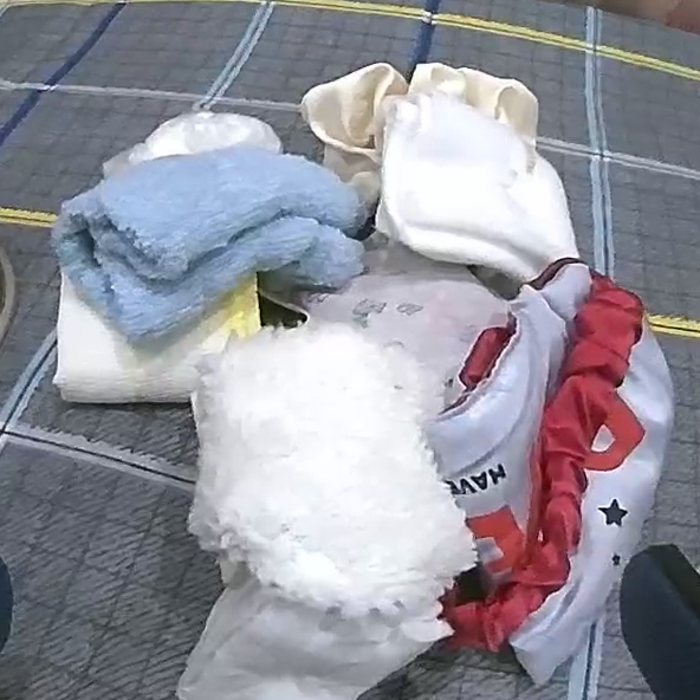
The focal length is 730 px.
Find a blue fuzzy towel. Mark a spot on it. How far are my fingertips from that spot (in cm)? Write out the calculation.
Where the fingertips would meet: at (324, 541), depth ~ 12.9 cm
Blue fuzzy towel: at (153, 245), depth ~ 21.0 cm
Ahead = object depth - fingertip depth = 21.0 - 12.9 = 8.1 cm
Right of the fingertips ~ -5.0 cm
Down from the fingertips ~ -6.4 cm
Straight-line distance = sqrt(ahead**2 + right**2 + down**2) = sqrt(8.1**2 + (-5.0)**2 + (-6.4)**2) = 11.5 cm
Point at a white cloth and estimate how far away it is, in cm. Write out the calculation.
Position in the image: (330, 522)
Opposite edges: (190, 524), (471, 539)
Size in pixels = sqrt((471 - 190)**2 + (539 - 524)**2) = 281 px
Physical size ~ 6.1 cm
Depth = focal length * physical size / size in pixels = 730 * 6.1 / 281 = 15.8 cm
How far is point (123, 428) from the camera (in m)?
0.240
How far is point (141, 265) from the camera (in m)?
0.218
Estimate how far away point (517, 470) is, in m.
0.168
